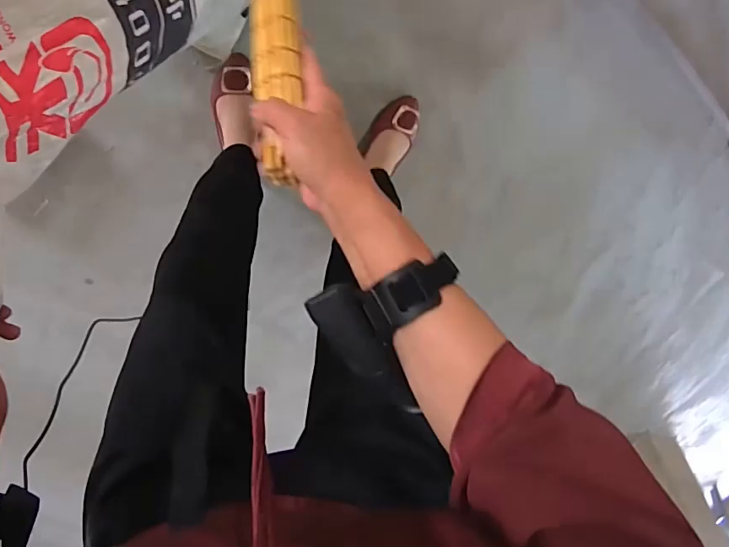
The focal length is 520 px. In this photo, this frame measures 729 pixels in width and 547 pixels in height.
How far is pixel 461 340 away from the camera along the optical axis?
13.31 inches

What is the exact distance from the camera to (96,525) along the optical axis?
0.414 metres

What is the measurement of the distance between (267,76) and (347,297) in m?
0.192

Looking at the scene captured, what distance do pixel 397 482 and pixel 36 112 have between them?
470 millimetres

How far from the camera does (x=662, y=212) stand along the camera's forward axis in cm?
135.3

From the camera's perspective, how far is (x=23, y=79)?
13.21 inches

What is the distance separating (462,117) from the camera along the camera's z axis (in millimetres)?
1023

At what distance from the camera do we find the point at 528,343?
5.157 feet

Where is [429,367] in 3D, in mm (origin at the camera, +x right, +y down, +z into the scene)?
(45, 66, 355)

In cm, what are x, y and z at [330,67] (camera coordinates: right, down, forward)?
(-5.9, -36.3, 86.6)

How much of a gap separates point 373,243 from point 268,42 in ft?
0.659

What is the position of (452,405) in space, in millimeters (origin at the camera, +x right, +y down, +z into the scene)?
(61, 92, 347)

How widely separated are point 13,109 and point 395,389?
372 millimetres

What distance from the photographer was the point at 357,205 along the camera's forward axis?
1.196ft

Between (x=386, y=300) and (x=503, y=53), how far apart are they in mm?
781

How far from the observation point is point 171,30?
485 millimetres

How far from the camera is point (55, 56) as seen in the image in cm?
35.2
